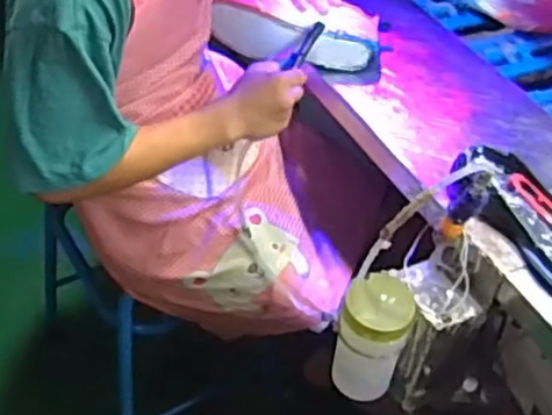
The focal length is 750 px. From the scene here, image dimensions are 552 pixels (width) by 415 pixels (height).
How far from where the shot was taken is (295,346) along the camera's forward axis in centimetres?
148.4

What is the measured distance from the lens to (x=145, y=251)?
0.990 metres

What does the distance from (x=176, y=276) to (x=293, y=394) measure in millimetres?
573

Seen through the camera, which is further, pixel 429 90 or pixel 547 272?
pixel 429 90

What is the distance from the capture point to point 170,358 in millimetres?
1437

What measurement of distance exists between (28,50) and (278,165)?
45.0 centimetres

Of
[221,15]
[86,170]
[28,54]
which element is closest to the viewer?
[28,54]

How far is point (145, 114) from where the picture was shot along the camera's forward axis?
37.70 inches

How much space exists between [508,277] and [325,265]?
32.2cm

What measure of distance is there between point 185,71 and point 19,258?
3.141 ft

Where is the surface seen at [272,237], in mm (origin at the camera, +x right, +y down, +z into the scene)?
(-5, 41, 1014)

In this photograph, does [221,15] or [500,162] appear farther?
[221,15]

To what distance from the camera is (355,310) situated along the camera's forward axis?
0.783 meters

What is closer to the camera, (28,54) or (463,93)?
(28,54)

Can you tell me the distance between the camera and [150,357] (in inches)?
56.09

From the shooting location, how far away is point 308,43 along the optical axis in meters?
0.967

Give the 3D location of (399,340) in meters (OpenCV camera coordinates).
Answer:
(0.133, 0.143, 0.817)

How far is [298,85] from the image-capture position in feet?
3.024

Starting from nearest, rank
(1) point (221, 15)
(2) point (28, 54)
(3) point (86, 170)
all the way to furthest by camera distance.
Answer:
(2) point (28, 54), (3) point (86, 170), (1) point (221, 15)

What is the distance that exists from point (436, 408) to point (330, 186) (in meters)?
0.560

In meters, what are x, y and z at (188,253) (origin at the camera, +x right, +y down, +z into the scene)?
(-0.114, 0.060, 0.976)

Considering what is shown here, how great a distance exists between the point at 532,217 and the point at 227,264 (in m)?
0.395

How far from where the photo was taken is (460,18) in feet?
4.164
